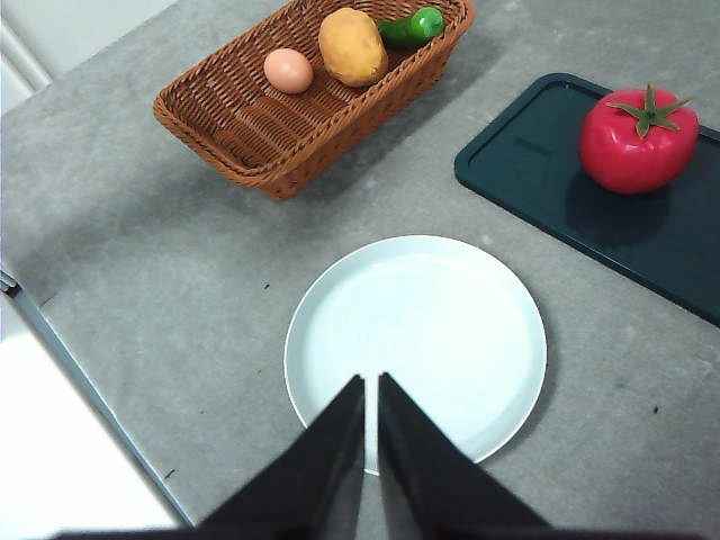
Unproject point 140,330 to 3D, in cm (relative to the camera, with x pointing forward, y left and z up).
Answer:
(43.3, 19.4, -5.2)

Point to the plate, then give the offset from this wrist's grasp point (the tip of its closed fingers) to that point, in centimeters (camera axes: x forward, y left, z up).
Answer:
(416, 339), offset (25.4, -3.5, -2.3)

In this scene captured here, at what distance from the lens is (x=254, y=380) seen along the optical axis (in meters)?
0.387

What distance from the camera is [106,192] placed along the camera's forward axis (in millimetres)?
536

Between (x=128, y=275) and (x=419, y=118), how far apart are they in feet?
1.033

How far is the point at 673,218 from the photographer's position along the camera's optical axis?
390 mm

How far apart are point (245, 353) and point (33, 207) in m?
0.328

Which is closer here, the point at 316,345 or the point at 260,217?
the point at 316,345

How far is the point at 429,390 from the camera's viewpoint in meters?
0.355

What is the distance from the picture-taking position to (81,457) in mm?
383

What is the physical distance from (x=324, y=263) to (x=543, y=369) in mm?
196

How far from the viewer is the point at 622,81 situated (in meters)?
0.481

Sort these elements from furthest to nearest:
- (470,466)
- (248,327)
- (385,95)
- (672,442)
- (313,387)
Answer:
(385,95), (248,327), (313,387), (672,442), (470,466)

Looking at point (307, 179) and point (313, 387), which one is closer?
point (313, 387)

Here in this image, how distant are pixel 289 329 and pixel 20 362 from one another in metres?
0.251

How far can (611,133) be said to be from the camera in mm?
370

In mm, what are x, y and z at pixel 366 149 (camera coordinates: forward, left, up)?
(499, 3, 118)

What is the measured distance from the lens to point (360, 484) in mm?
109
